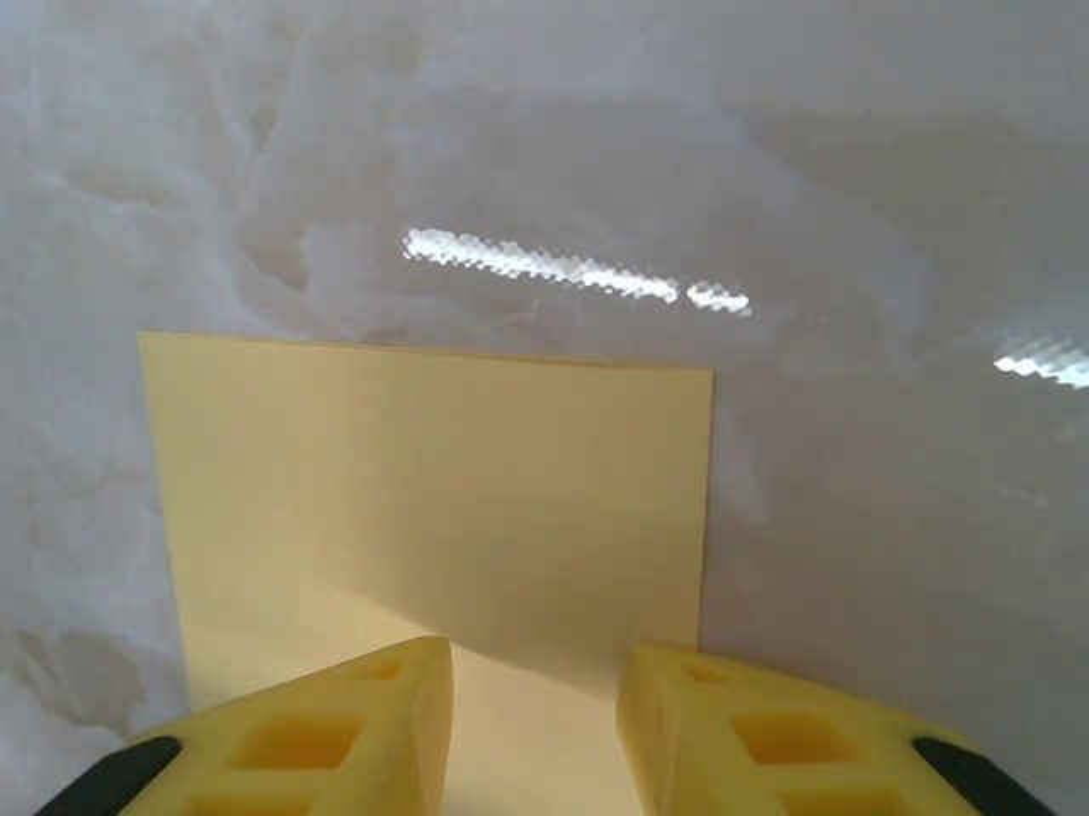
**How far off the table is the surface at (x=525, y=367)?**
It's 0.000 m up.

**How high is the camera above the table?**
The camera is at 0.080 m.

